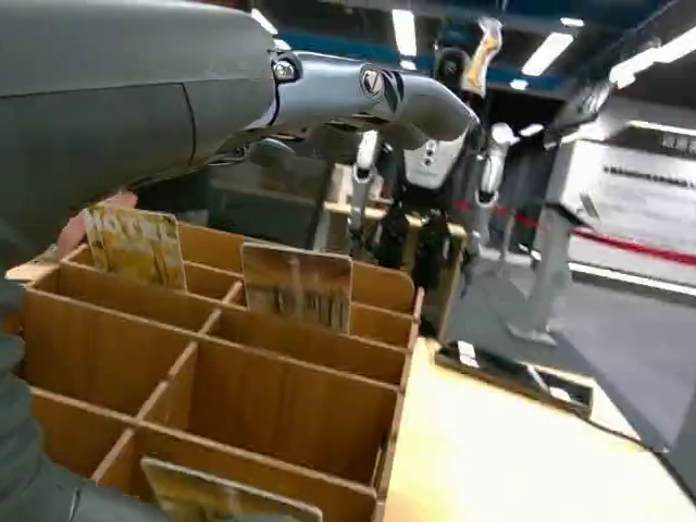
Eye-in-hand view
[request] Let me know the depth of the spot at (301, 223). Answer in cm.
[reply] 145.5 centimeters
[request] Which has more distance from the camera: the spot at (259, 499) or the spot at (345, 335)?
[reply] the spot at (345, 335)
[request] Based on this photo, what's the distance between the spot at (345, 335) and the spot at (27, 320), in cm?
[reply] 16.0 centimeters
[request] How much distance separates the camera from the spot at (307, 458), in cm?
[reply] 22.3 centimeters
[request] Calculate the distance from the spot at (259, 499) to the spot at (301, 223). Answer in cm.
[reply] 134.1 centimeters
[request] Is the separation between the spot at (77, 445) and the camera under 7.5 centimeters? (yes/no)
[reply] no
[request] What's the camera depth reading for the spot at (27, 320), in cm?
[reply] 23.1 centimeters
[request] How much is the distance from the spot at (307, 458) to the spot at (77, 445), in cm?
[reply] 9.9 centimeters
